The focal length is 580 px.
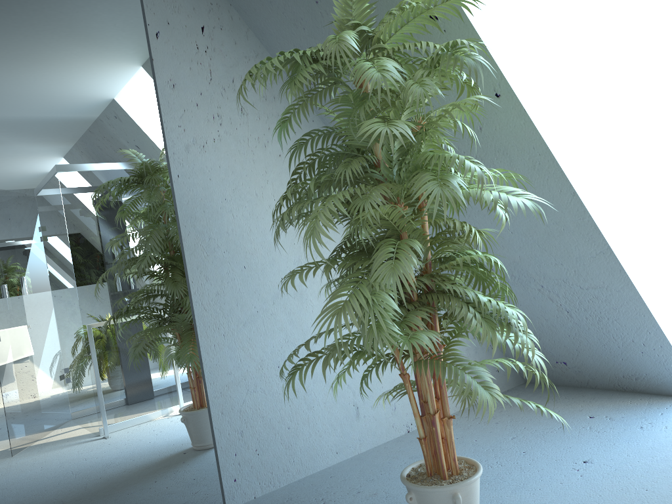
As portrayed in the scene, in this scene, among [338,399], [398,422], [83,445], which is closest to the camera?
[83,445]

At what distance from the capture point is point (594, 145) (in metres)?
2.69

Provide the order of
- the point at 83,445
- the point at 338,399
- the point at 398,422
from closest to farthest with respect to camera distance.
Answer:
the point at 83,445 < the point at 338,399 < the point at 398,422

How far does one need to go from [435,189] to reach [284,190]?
58.9 inches

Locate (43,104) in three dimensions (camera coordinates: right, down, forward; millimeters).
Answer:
(-1199, -604, 2386)

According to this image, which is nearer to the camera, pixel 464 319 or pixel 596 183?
pixel 464 319

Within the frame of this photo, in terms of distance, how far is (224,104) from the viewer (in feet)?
9.36

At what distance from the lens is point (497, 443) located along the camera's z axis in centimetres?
291

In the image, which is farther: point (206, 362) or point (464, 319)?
point (206, 362)

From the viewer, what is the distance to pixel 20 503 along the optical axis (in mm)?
2193

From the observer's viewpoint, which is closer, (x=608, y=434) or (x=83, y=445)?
(x=83, y=445)

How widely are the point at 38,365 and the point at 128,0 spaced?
5.38 ft

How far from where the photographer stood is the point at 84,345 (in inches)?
93.8

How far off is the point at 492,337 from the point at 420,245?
0.36 metres

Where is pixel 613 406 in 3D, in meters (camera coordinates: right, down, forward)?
(1.52, 0.84, 3.17)

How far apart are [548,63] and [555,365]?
192 centimetres

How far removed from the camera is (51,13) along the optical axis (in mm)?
2441

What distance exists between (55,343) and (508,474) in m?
1.97

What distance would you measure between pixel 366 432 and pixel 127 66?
218 cm

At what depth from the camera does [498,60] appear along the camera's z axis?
233cm

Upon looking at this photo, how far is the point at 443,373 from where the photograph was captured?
1.80 metres

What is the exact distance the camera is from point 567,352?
3.45 m

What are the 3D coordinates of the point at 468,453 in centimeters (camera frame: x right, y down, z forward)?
(65, 98, 285)
